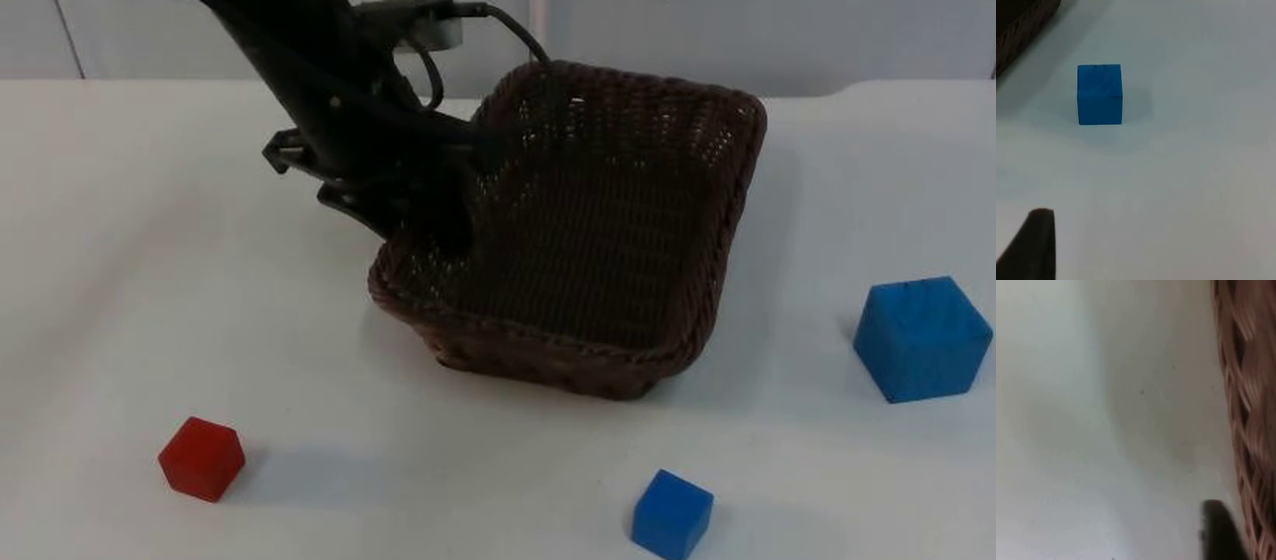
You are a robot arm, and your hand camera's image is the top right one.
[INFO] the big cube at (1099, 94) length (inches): 3
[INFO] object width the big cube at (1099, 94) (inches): 2
